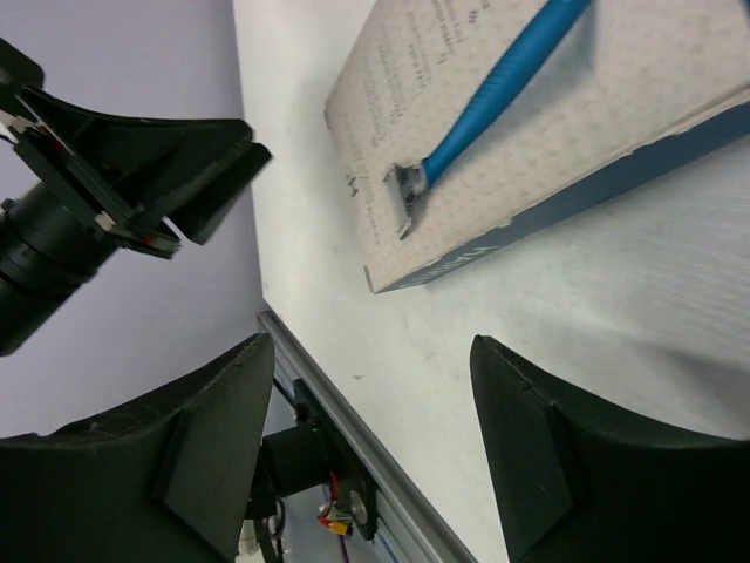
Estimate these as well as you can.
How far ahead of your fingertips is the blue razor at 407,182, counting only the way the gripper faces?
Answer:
7.3 centimetres
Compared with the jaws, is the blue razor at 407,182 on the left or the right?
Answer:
Right
